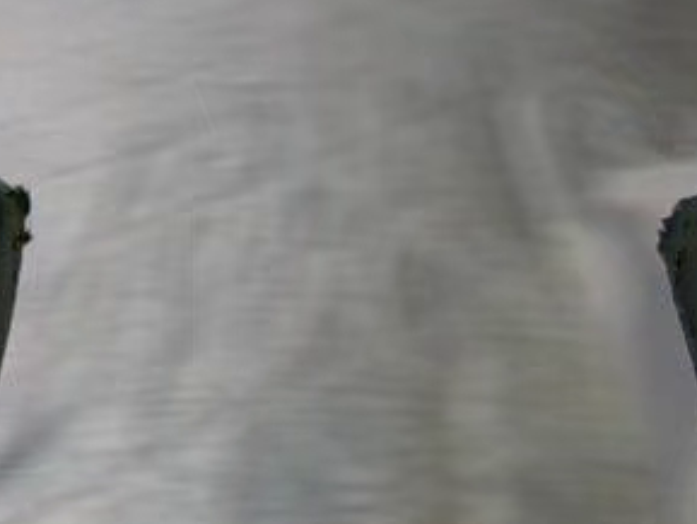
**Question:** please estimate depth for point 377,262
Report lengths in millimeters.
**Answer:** It's about 704 mm away.

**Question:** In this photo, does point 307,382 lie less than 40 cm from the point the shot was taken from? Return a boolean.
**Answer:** False

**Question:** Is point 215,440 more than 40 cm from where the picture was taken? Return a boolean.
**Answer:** True

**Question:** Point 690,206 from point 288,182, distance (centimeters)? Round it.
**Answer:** Around 68 cm.

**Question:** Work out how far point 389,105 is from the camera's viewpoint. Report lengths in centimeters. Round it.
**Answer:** 87 cm, roughly.

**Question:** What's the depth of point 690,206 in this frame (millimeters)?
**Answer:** It's about 103 mm away.

